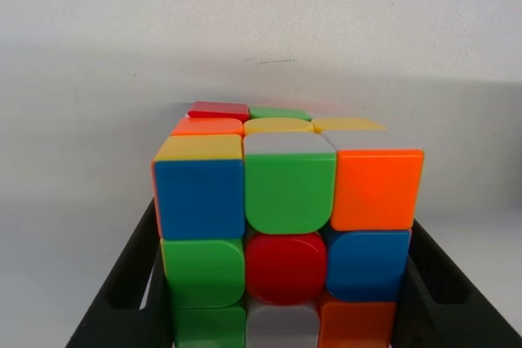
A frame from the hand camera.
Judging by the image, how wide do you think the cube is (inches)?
about 0.8 inches
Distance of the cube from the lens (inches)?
about 3.5 inches
